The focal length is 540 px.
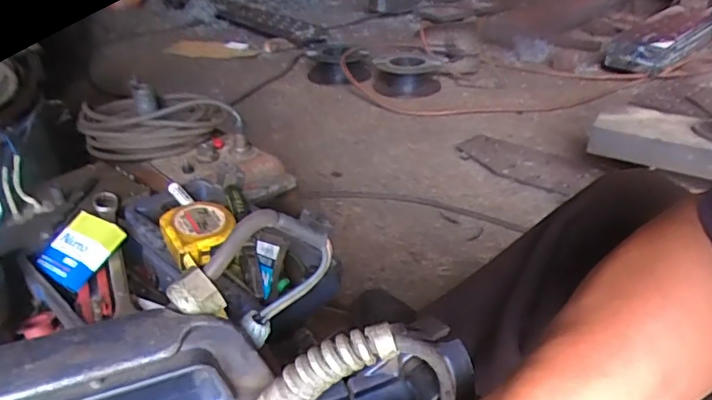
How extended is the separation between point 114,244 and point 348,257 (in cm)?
60.9

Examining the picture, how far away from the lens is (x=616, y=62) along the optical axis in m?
2.023

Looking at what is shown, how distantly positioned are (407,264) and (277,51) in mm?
1449

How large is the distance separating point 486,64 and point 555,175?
3.053 feet

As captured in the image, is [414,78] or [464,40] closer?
[414,78]

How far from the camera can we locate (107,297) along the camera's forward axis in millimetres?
536

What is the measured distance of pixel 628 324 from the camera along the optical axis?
0.312 m

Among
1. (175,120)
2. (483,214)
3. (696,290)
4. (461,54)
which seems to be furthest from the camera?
(461,54)

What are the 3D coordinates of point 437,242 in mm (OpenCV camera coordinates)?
(182, 96, 1210)

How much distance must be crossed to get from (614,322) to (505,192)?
3.584ft

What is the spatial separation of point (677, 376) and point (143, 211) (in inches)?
22.34

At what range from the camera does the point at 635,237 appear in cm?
35.5

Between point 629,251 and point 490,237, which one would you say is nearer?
point 629,251

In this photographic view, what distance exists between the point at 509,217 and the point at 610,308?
0.976 m

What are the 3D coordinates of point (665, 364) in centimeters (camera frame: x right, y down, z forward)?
(17.5, 9.3, 30.5)

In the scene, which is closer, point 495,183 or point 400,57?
point 495,183

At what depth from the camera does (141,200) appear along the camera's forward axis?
0.666 meters

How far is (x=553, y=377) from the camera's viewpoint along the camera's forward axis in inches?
11.65

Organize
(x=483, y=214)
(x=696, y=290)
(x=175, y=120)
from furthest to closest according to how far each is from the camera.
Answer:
(x=483, y=214) > (x=175, y=120) > (x=696, y=290)

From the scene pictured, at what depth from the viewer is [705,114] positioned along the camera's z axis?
67.86 inches

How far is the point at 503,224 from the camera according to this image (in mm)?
1243

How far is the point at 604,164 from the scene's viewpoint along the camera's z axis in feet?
4.737

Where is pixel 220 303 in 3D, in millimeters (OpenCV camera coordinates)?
(-66, 51, 265)
